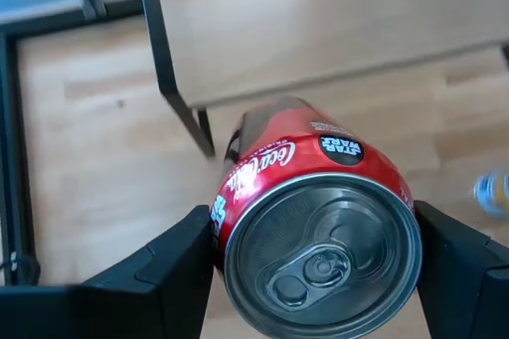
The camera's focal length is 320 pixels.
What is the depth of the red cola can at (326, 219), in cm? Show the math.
Real span ≈ 5.6 cm
Opposite edges: (211, 219), (415, 219)
Apparent span = 415 − 211 = 204 px
Depth = focal length × real span / apparent span = 320 × 5.6 / 204 = 8.8 cm
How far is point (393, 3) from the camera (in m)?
0.261
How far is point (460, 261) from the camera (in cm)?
6.9
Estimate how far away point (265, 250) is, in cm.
8.7
